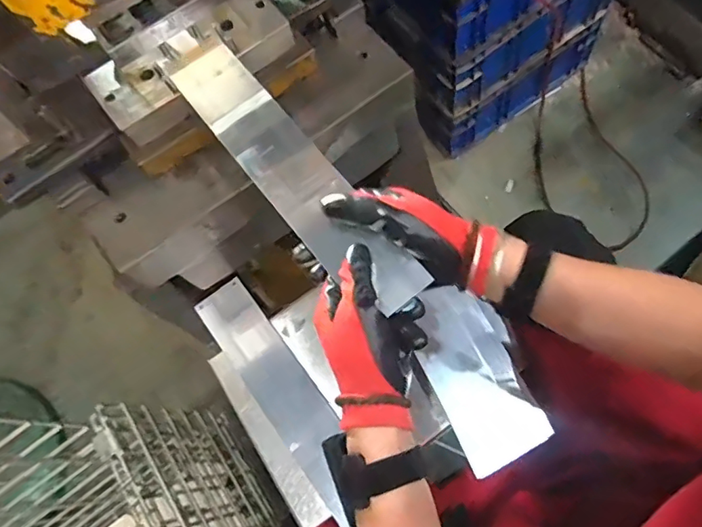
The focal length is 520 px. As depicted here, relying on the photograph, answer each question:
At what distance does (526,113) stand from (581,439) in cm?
95.0

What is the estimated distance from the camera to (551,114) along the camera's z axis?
4.154 feet

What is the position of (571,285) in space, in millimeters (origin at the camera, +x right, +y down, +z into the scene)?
(173, 17, 389)

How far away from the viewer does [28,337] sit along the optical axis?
1.19 metres

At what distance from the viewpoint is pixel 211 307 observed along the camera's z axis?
65.8cm

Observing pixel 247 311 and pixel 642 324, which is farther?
pixel 247 311

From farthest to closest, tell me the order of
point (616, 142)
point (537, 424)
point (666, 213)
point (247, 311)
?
point (616, 142) → point (666, 213) → point (247, 311) → point (537, 424)

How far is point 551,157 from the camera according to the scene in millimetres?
1226

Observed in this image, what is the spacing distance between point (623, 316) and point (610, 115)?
3.419 ft

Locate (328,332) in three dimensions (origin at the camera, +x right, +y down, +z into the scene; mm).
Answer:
(-15, 51, 398)

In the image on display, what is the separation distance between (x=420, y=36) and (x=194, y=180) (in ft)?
2.12

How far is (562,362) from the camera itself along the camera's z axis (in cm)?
48.5

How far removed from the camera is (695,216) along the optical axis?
3.412 ft

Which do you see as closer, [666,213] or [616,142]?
[666,213]

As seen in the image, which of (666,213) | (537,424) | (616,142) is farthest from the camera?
(616,142)

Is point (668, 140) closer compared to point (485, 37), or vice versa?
point (485, 37)

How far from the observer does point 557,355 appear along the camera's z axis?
0.49 meters

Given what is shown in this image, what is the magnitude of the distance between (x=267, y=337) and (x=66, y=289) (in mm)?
762

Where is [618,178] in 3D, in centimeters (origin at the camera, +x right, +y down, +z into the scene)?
(62.2, -19.9, 113.6)

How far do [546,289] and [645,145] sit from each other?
0.99 m

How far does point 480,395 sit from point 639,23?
123.3 cm

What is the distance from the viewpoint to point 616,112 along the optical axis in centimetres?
122.4

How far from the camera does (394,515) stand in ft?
1.15
